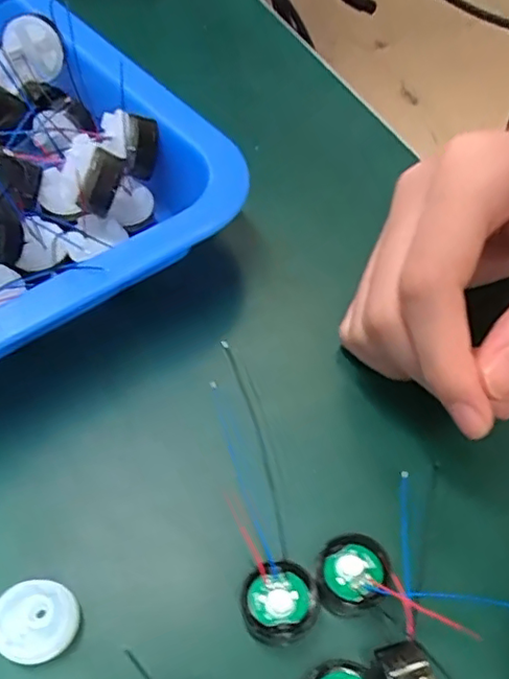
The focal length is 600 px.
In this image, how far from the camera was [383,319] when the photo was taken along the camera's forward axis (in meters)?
0.173

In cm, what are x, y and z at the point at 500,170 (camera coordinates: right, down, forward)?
(6.7, -4.3, 16.9)

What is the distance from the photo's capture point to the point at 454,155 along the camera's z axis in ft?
0.571

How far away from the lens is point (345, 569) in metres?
0.156

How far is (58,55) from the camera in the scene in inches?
10.21

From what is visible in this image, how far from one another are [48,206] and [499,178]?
156mm

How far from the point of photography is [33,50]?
0.259 m

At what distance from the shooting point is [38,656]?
14.4 cm

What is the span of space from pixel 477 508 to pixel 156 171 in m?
0.164

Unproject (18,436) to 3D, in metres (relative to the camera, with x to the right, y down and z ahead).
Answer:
(-0.075, 0.033, 0.194)

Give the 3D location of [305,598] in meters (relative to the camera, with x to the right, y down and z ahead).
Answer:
(0.014, 0.071, 0.152)

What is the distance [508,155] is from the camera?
17.1 cm

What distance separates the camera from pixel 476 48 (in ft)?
6.011

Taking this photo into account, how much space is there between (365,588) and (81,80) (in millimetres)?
223

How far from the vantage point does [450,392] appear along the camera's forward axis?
0.161 metres

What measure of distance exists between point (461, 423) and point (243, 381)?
6.2 centimetres
